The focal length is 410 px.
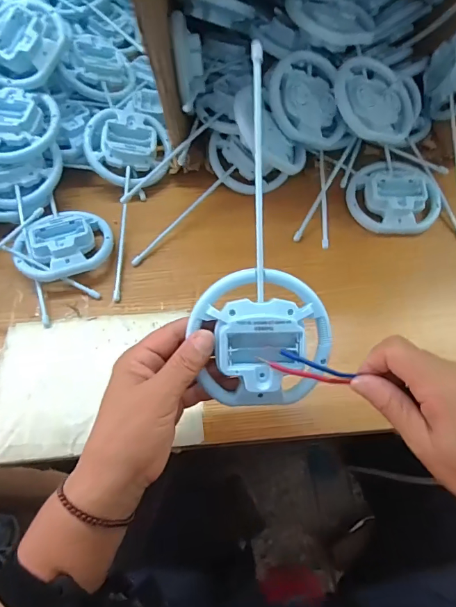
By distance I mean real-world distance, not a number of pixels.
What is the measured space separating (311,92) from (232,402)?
1.178ft

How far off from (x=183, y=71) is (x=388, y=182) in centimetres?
26.2

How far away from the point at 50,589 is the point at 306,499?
87.6cm

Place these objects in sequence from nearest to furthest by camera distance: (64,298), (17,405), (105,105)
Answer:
(17,405) < (64,298) < (105,105)

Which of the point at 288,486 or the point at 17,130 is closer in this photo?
the point at 17,130

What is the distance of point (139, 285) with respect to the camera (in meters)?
0.440

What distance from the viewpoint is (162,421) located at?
0.261 metres

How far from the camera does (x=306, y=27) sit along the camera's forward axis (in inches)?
17.47

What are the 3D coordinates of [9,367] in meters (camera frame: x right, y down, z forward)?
(-0.214, 0.062, 0.397)

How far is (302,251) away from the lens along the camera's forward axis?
46.5 cm

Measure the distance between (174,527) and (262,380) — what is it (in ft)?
1.129

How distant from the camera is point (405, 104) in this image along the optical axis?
18.54 inches

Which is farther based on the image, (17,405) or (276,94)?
(276,94)

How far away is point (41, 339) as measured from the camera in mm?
408

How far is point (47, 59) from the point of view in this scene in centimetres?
46.6

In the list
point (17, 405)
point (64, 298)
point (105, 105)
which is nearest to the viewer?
point (17, 405)

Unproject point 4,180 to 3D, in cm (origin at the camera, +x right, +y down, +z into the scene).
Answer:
(-25.7, -14.2, 46.6)

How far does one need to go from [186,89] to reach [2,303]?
312 mm

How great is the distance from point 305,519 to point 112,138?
94.6 cm

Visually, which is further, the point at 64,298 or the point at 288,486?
the point at 288,486

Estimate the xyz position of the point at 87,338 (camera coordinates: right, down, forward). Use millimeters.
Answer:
(-140, 35, 406)

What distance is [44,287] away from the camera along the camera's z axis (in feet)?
1.426

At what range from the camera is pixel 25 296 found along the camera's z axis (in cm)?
44.1
